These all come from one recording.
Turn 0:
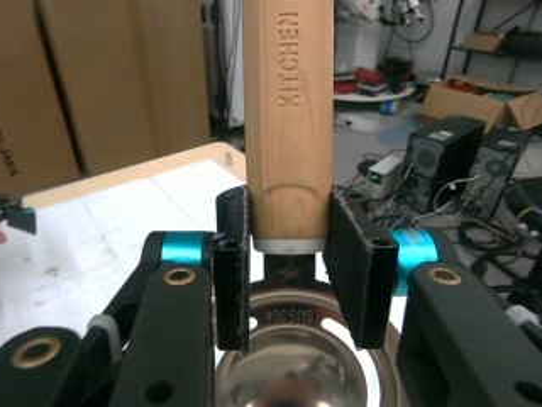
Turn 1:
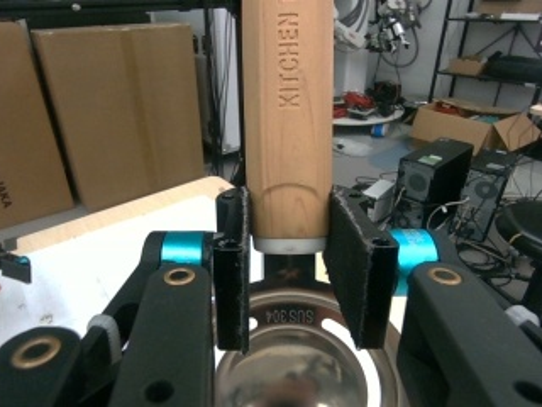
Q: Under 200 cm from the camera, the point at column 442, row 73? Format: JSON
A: {"result": false}
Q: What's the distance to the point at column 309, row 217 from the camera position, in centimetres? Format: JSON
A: {"result_cm": 9.9}
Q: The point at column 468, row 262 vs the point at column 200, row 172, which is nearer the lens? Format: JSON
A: {"result": "point at column 468, row 262"}
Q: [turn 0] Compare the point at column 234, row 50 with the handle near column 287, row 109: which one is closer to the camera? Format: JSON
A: {"result": "handle near column 287, row 109"}
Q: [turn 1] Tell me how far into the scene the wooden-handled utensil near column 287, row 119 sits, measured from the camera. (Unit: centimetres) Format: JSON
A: {"result_cm": 9.4}
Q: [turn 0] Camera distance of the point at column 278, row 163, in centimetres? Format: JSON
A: {"result_cm": 9.7}
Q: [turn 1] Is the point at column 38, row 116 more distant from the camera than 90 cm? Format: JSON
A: {"result": true}
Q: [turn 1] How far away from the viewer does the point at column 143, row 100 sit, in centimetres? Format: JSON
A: {"result_cm": 192.1}
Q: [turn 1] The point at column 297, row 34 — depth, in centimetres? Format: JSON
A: {"result_cm": 9.1}
